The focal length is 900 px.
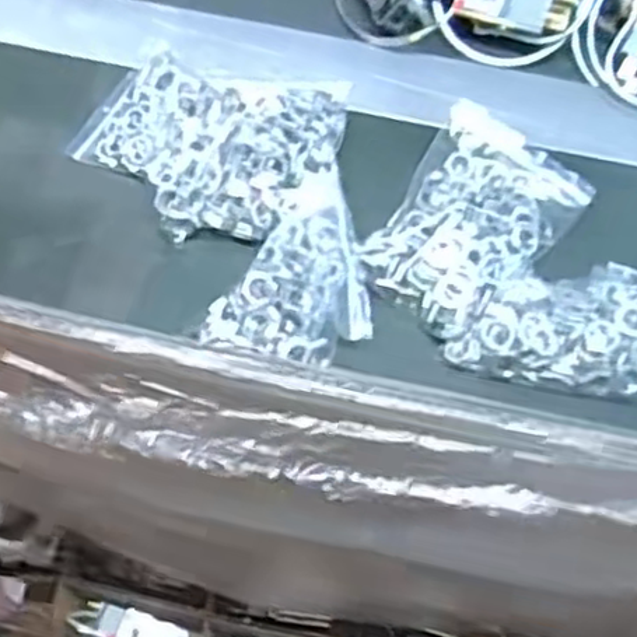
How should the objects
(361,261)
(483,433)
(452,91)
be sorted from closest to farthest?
(483,433) → (361,261) → (452,91)

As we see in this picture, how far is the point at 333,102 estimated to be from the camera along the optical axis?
454 millimetres

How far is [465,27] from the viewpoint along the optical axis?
482mm

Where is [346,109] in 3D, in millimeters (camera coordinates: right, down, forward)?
(14, -108, 459)

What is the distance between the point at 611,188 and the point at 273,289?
0.182 meters

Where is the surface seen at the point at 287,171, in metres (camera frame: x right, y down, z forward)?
(-0.015, -0.071, 0.427)

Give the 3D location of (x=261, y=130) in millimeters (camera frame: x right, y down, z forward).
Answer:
(-28, -92, 432)

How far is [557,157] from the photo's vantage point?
1.512 ft

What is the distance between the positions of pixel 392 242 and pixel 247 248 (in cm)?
6.9

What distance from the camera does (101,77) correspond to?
459 mm

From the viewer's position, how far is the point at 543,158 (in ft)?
1.501

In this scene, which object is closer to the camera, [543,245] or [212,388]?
[212,388]

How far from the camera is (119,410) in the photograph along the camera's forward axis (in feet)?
0.942

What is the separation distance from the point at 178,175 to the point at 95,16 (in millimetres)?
133

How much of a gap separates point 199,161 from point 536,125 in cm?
17.7

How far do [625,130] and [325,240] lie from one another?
0.175m

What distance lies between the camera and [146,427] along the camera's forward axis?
0.284 m

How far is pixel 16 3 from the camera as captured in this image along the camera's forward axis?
486 mm

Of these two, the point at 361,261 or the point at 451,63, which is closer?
the point at 361,261

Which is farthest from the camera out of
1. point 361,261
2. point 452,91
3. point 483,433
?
point 452,91

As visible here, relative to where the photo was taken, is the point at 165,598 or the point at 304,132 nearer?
the point at 304,132

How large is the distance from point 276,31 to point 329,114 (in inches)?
2.77

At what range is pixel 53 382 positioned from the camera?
0.290m
